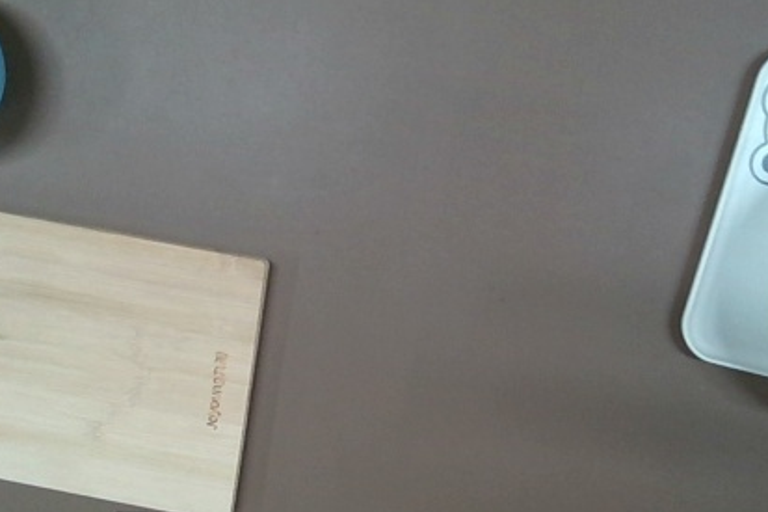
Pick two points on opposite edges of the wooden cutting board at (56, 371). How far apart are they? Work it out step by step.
Actual size ~ 23.6 cm
Opposite edges: (37, 484), (82, 229)
Apparent size = sqrt((82 - 37)**2 + (484 - 229)**2) = 259 px
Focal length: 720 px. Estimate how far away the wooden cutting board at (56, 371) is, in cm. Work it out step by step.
Depth = focal length * actual size / apparent size = 720 * 23.6 / 259 = 65.6 cm
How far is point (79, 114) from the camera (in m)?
0.604
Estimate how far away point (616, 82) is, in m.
0.585
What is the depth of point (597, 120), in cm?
59.0
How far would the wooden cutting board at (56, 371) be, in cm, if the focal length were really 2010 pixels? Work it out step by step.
Depth = focal length * actual size / apparent size = 2010 * 23.6 / 259 = 183.2 cm
